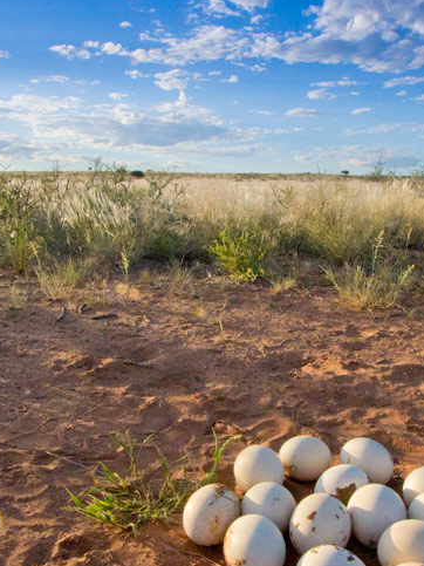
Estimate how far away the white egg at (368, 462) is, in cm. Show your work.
Edges: (343, 444), (392, 475)
Actual size ≈ 29.0 cm
Apparent size = sqrt((392 - 343)^2 + (475 - 444)^2) = 58 px
Focal length ≈ 550 px
Distance from the camera = focal length * actual size / apparent size = 550 * 29.0 / 58 = 275.0 cm
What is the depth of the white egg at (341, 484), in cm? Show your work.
Edges: (314, 491), (369, 481)
Actual size ≈ 25.8 cm
Apparent size = sqrt((369 - 314)^2 + (491 - 481)^2) = 56 px
Distance from the camera = focal length * actual size / apparent size = 550 * 25.8 / 56 = 253.4 cm
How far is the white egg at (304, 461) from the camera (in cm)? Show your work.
Edges: (279, 456), (331, 456)
Actual size ≈ 27.2 cm
Apparent size = 331 - 279 = 52 px
Distance from the camera = focal length * actual size / apparent size = 550 * 27.2 / 52 = 287.7 cm
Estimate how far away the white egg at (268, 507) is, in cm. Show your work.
Edges: (245, 492), (292, 513)
Actual size ≈ 22.9 cm
Apparent size = sqrt((292 - 245)^2 + (513 - 492)^2) = 51 px
Distance from the camera = focal length * actual size / apparent size = 550 * 22.9 / 51 = 247.0 cm
